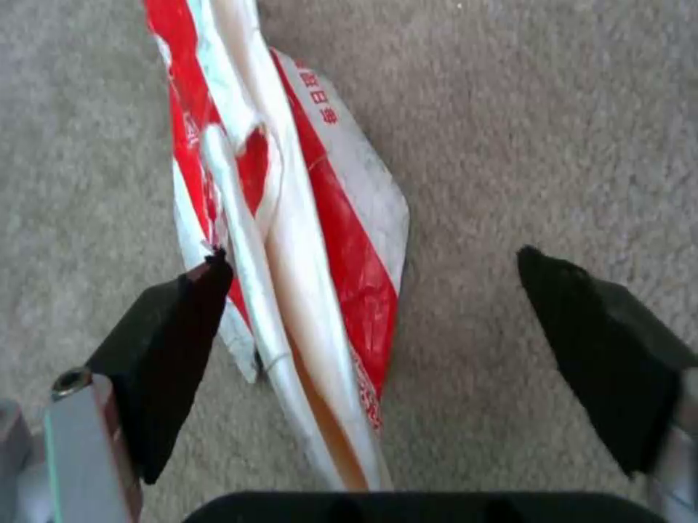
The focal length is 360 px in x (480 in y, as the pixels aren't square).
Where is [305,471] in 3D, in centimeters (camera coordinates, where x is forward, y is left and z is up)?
(12.7, 1.6, -5.7)

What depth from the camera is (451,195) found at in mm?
129

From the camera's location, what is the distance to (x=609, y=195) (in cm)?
11.8

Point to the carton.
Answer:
(305, 240)

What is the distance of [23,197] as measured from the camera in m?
0.165

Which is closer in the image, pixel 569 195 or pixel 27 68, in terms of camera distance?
pixel 569 195

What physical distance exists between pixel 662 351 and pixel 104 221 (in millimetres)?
195

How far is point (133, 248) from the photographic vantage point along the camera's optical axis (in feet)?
0.495

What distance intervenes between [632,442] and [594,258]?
2.01 inches

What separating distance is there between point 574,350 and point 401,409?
0.179 feet

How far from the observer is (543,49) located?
12.8cm

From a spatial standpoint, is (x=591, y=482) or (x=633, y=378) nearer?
(x=633, y=378)

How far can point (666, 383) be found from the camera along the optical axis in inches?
2.84

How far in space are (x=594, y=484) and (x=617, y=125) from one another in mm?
89

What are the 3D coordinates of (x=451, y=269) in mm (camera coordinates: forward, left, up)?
(126, -36, -2)

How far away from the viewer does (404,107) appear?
5.37 inches

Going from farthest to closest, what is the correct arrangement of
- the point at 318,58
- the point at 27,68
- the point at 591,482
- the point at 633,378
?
the point at 27,68 → the point at 318,58 → the point at 591,482 → the point at 633,378

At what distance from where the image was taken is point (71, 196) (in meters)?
0.160
